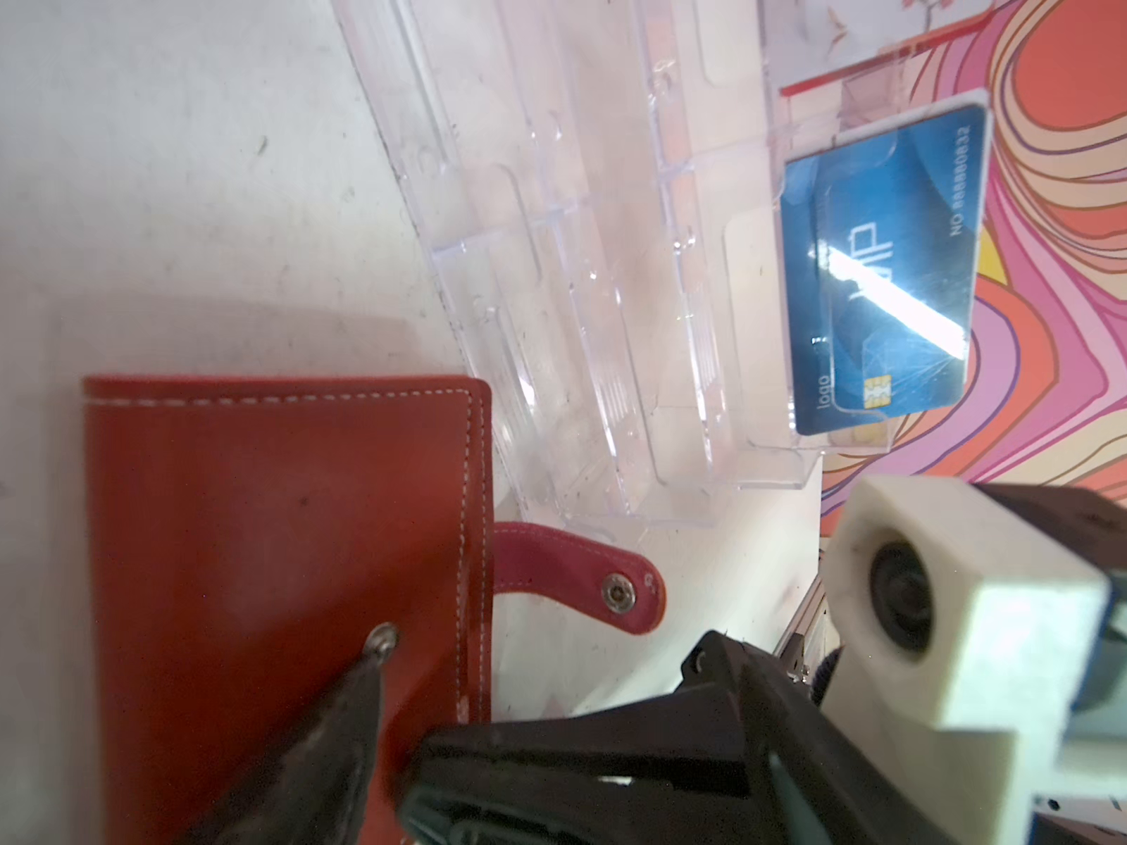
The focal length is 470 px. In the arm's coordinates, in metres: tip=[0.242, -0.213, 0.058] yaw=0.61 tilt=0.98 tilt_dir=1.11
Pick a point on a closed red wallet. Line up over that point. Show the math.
Closed red wallet: at (261, 511)
Going straight down, the gripper lands at: (448, 636)
Gap right in the picture ≈ -0.040 m
Gap up in the picture ≈ 0.037 m
Picture right, in the arm's axes = (cos(yaw), sin(yaw)) = (cos(0.61), sin(0.61)) = (0.820, 0.573)
Picture up, in the arm's axes = (-sin(yaw), cos(yaw)) = (-0.573, 0.820)
Move = gap right × picture right + gap up × picture up = -0.040 × (0.820, 0.573) + 0.037 × (-0.573, 0.820) = (-0.054, 0.007) m
New position = tip + move = (0.242, -0.213) + (-0.054, 0.007) = (0.188, -0.206) m
Length of the move = √((-0.054)² + 0.007²) = 0.054 m
Lined up to begin with (within 0.02 m)? 0.054 ≥ 0.02, so no
